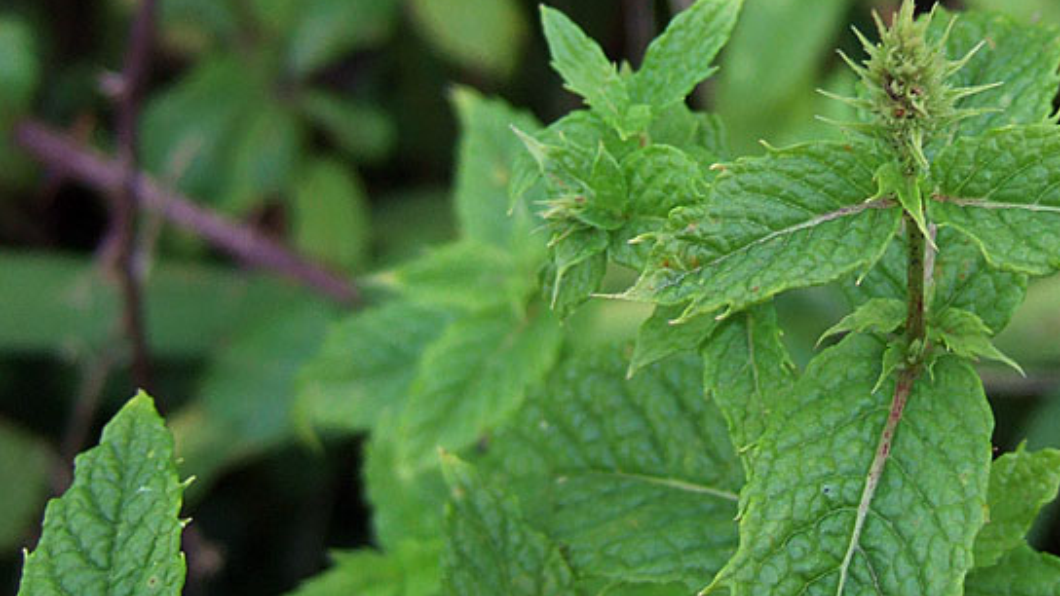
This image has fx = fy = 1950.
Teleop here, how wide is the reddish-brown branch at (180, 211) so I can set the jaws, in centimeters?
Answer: 0.5
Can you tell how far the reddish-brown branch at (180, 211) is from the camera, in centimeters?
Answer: 36.1
